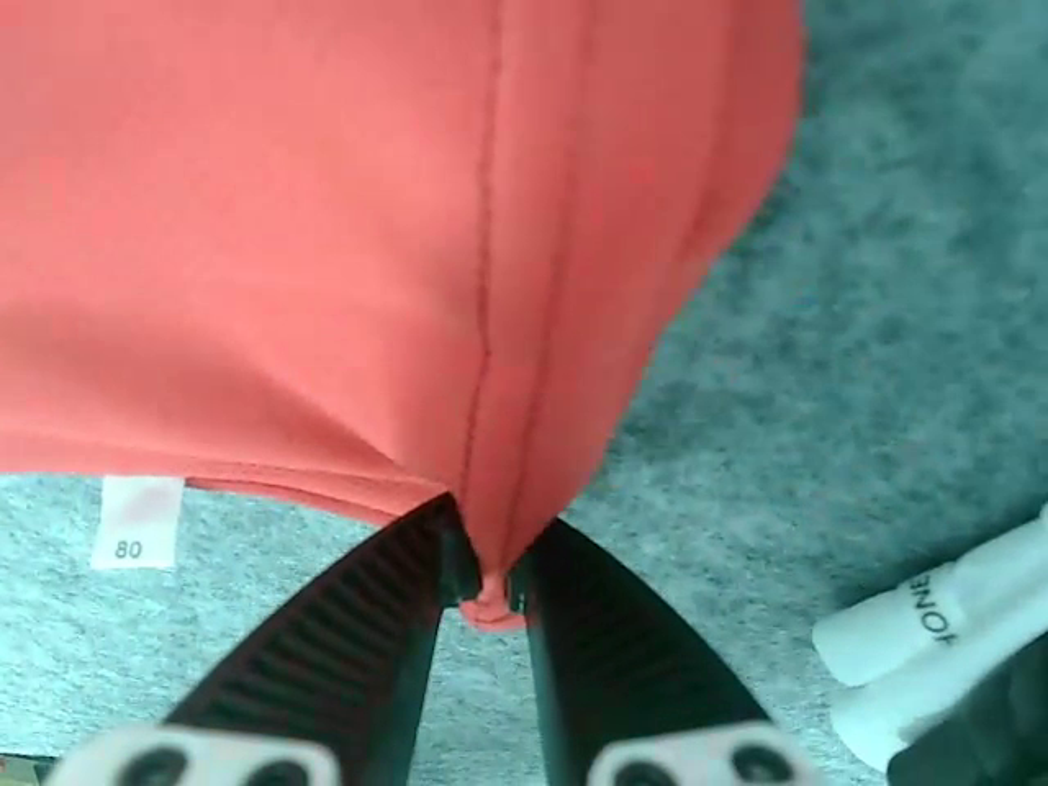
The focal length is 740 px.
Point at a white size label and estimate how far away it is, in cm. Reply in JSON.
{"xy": [136, 521], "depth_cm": 15.6}
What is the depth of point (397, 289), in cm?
9.4
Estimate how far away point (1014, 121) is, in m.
0.08
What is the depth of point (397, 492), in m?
0.13
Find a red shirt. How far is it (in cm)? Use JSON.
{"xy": [329, 215], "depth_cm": 8.8}
